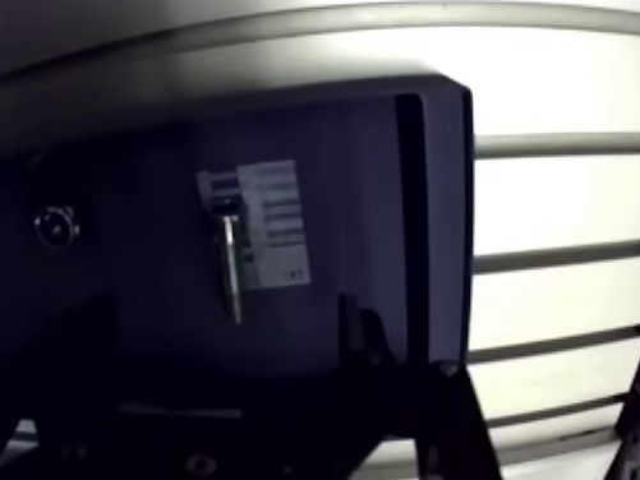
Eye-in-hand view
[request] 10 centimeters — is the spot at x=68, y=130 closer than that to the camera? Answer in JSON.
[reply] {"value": false}
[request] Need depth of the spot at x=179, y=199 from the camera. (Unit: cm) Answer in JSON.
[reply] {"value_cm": 17.5}
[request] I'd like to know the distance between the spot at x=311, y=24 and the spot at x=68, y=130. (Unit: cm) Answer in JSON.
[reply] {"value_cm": 9.8}
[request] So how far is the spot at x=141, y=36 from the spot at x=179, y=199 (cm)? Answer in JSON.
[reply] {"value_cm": 6.3}
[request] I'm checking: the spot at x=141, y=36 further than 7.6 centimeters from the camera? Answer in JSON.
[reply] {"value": true}
